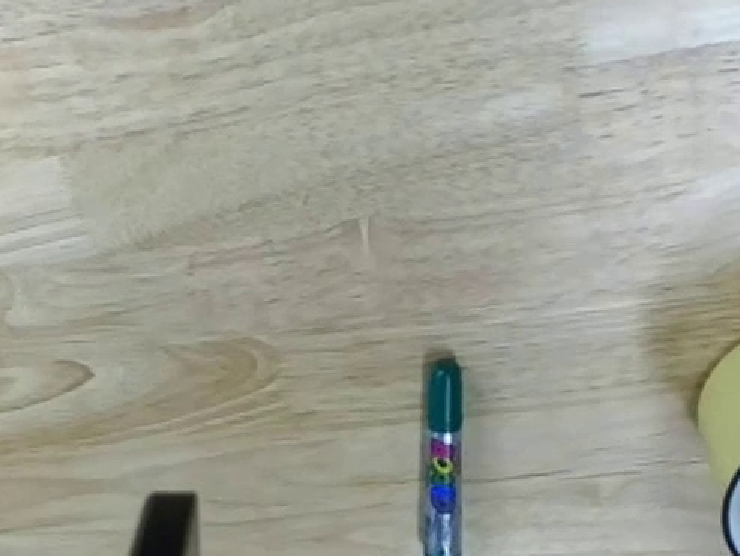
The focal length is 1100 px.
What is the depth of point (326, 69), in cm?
46.2
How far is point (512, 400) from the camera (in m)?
0.533
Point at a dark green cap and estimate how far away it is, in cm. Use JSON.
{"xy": [445, 373], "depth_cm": 51.6}
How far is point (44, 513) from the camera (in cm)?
60.3
